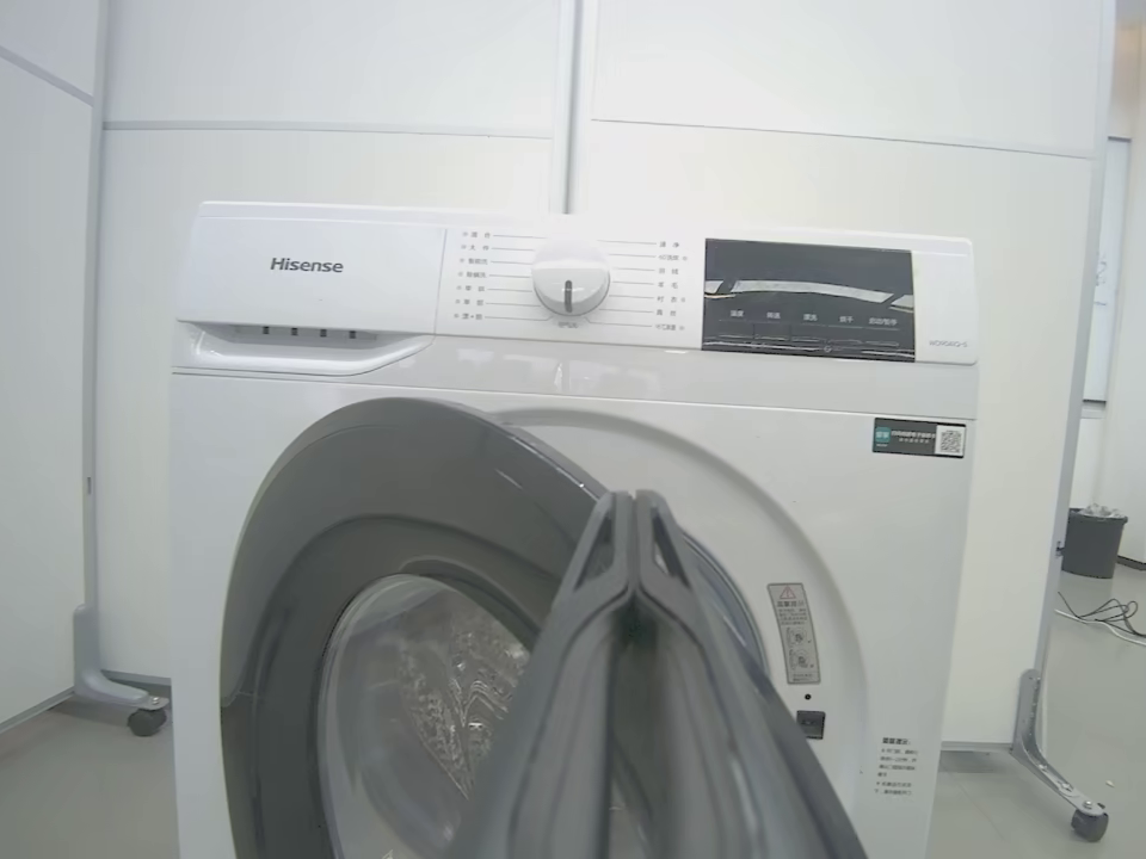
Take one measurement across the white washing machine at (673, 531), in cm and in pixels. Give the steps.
True size ≈ 55.5 cm
Edges: (173, 531), (965, 531)
Apparent size = 965 - 173 = 792 px
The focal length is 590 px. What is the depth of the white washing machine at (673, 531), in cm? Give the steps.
Distance = focal length · true size / apparent size = 590 · 55.5 / 792 = 41.3 cm
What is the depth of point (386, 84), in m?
0.980
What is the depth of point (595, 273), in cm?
37.7
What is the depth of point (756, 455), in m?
0.389
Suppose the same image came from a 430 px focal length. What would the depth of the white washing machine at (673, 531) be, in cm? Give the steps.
Distance = focal length · true size / apparent size = 430 · 55.5 / 792 = 30.1 cm
